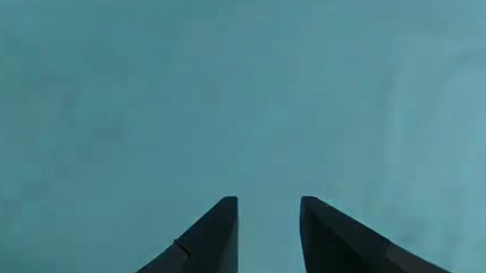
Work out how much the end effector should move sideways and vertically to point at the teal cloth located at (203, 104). Left by 0.026 metres and up by 0.021 metres.
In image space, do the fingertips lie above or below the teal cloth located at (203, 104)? Below.
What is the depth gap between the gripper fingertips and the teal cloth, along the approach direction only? 0.063 metres.
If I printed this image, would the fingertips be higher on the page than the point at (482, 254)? Yes.
